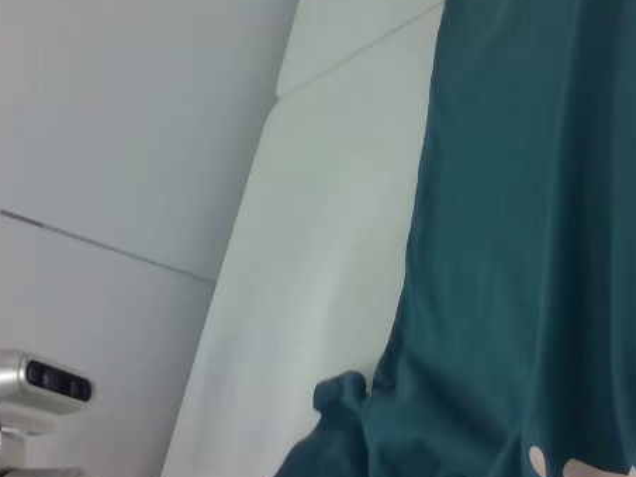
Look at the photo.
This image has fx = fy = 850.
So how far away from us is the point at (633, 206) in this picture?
Roughly 39.5 centimetres.
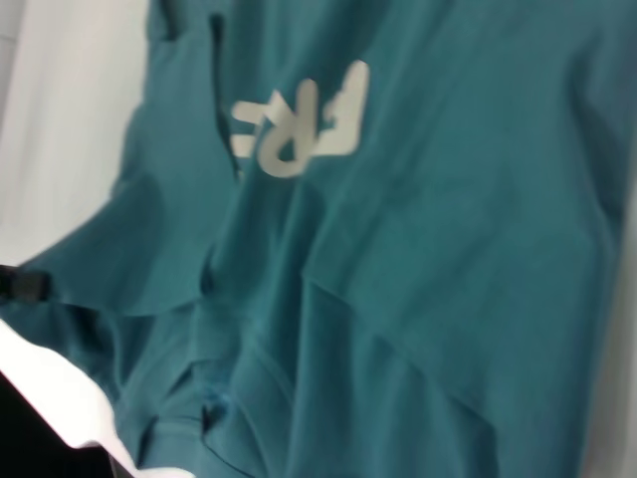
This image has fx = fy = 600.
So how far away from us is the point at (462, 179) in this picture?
Roughly 24.3 centimetres.
